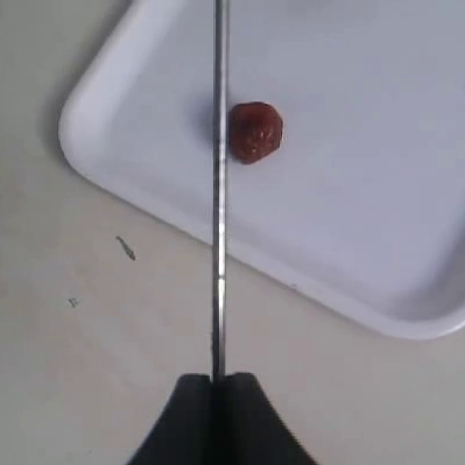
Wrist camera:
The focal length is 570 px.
(1) I'm curious, is the skewered date narrower than 0.4 in?
Solution: No
(2) The white tray at column 435, row 113 is the destination. Which way should the skewered date be pushed: left or right?
Solution: right
